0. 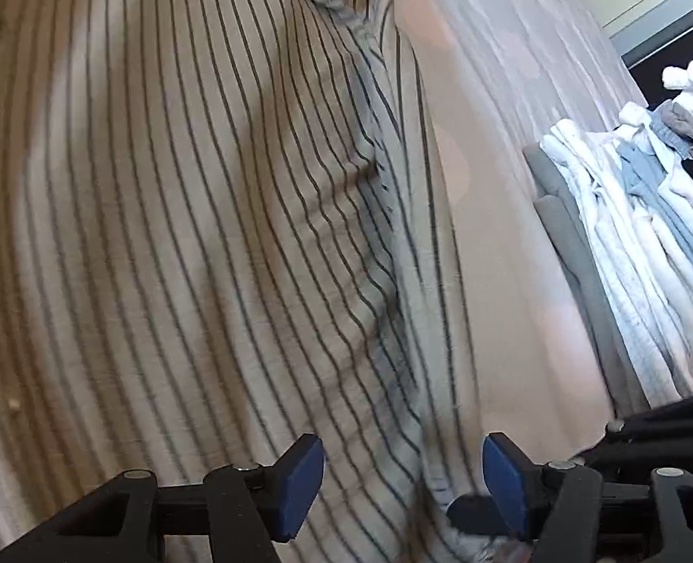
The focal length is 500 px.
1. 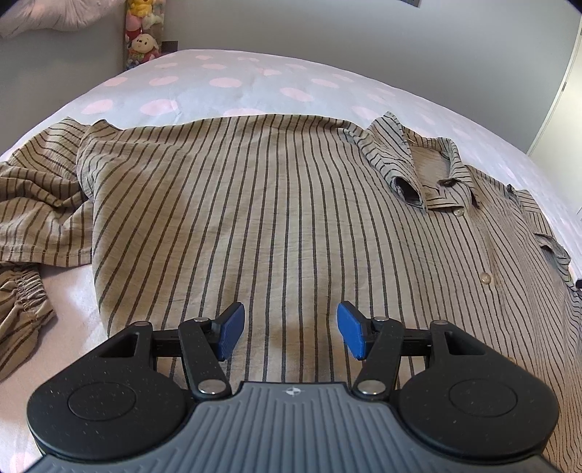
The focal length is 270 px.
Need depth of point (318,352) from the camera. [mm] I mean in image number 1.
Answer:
169 mm
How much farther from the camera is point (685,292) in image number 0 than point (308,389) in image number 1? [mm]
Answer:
246 mm
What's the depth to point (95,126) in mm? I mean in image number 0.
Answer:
225 mm
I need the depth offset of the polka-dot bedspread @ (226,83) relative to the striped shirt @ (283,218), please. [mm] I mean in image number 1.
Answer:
240 mm
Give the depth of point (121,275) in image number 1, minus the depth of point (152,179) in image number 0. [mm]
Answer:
-76 mm
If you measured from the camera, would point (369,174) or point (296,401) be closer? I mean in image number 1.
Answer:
point (296,401)
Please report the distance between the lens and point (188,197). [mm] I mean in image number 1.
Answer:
238 mm
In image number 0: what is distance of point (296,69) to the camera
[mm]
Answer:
316 mm
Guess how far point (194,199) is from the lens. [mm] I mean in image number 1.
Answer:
238 mm
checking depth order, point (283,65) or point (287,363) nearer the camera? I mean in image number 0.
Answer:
point (287,363)
